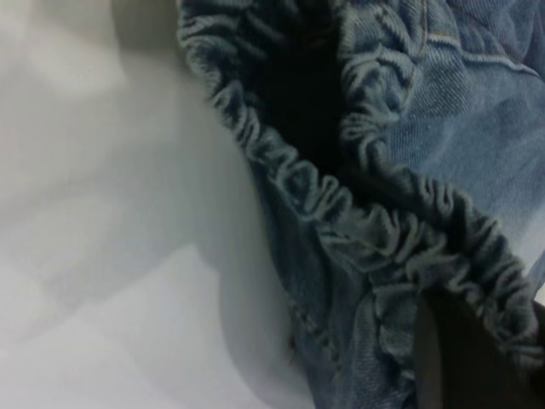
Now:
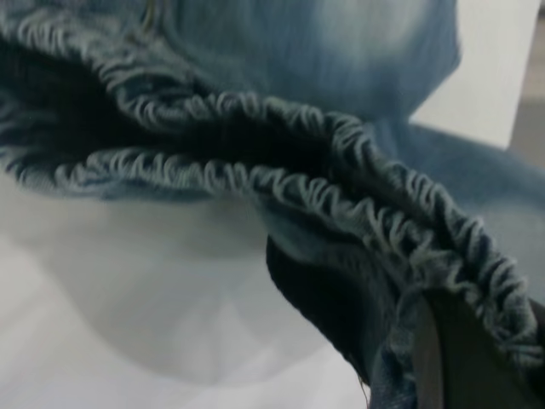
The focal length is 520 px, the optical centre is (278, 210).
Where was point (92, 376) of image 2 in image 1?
out of view
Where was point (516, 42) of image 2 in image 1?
out of view
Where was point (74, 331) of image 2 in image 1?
out of view
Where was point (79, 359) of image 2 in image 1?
out of view
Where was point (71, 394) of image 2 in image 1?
out of view
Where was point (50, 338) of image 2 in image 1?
out of view
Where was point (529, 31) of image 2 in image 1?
out of view
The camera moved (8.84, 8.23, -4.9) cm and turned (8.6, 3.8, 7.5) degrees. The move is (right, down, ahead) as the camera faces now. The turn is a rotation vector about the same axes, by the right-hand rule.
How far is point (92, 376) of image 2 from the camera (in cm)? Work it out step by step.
Same point in image 1: out of view, so can't triangulate
Depth by eye ≈ 29.9 cm
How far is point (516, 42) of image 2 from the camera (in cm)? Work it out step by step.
Same point in image 1: out of view, so can't triangulate
Depth by eye ≈ 75.5 cm
